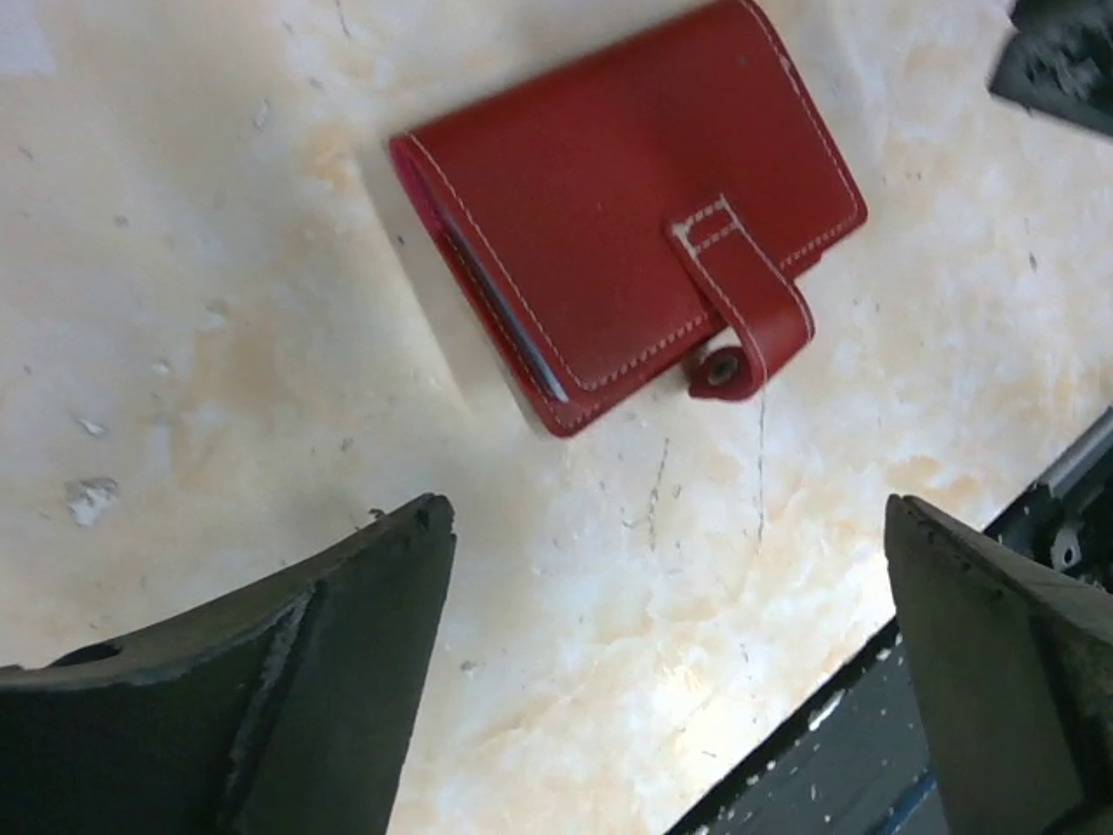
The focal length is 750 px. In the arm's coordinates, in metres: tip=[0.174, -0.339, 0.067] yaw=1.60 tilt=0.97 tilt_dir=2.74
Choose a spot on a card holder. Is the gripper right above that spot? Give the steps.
Card holder: at (635, 192)
Going straight down, the gripper lands at: (553, 486)
Error right in the image ≈ 0.009 m
Error up in the image ≈ 0.072 m
Image right, in the arm's axes = (cos(yaw), sin(yaw)) = (cos(1.60), sin(1.60)) = (-0.029, 1.000)
Image up, in the arm's axes = (-sin(yaw), cos(yaw)) = (-1.000, -0.029)
Move = error right × image right + error up × image up = 0.009 × (-0.029, 1.000) + 0.072 × (-1.000, -0.029) = (-0.072, 0.007) m
Target = tip + move = (0.174, -0.339) + (-0.072, 0.007) = (0.102, -0.332) m
Length of the move = √((-0.072)² + 0.007²) = 0.072 m
Lined up (within 0.02 m)? 0.072 ≥ 0.02, so no
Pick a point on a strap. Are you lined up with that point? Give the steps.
Strap: at (759, 303)
Going straight down, the gripper lands at: (553, 486)
Error right in the image ≈ 0.036 m
Error up in the image ≈ 0.046 m
Image right, in the arm's axes = (cos(yaw), sin(yaw)) = (cos(1.60), sin(1.60)) = (-0.029, 1.000)
Image up, in the arm's axes = (-sin(yaw), cos(yaw)) = (-1.000, -0.029)
Move = error right × image right + error up × image up = 0.036 × (-0.029, 1.000) + 0.046 × (-1.000, -0.029) = (-0.047, 0.035) m
Target = tip + move = (0.174, -0.339) + (-0.047, 0.035) = (0.127, -0.304) m
Length of the move = √((-0.047)² + 0.035²) = 0.059 m
Lined up (within 0.02 m)? 0.059 ≥ 0.02, so no
